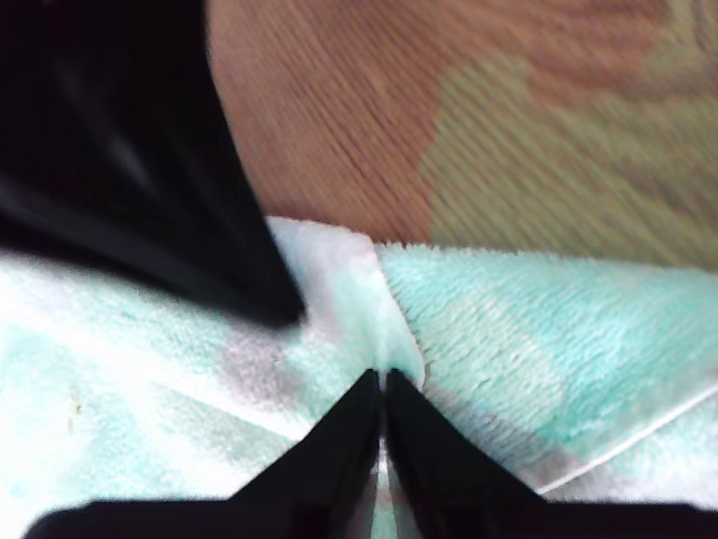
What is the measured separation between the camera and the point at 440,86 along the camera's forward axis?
0.483 ft

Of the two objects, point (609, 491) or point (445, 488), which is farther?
point (609, 491)

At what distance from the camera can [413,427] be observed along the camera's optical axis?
0.099 meters

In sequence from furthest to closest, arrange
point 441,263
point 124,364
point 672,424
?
point 124,364
point 441,263
point 672,424

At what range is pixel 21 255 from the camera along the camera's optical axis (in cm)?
11.6

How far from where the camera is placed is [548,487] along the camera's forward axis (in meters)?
0.110

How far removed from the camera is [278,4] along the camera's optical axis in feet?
0.601

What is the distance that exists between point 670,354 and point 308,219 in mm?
95

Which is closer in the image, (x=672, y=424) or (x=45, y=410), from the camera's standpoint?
(x=672, y=424)

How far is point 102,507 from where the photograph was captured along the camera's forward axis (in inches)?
2.25

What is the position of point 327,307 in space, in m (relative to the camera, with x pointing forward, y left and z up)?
(0.143, 0.008, -0.010)

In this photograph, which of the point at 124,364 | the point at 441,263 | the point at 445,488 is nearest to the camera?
the point at 445,488

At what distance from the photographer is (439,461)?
8.8cm

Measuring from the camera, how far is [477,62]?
0.472 feet

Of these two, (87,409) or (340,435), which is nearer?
(340,435)

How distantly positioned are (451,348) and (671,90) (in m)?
0.073

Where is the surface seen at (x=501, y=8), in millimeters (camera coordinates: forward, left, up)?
(144, -37, 67)

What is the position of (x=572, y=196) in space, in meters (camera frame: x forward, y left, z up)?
(0.125, -0.048, 0.016)

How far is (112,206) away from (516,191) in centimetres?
8.6

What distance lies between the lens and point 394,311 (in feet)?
0.436

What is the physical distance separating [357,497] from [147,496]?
0.101 metres

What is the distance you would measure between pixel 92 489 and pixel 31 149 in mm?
128

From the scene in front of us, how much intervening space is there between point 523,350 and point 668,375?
2.7 cm
